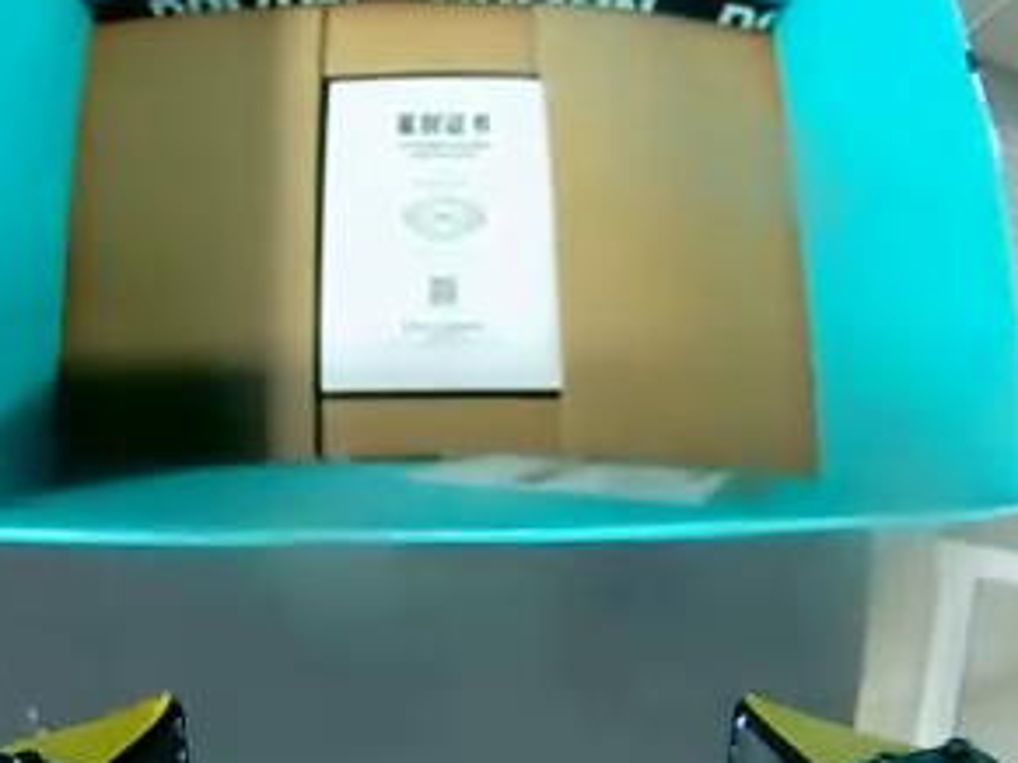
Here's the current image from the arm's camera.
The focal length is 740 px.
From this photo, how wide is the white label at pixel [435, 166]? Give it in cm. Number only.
11.2

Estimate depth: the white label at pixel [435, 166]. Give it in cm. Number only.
34.6

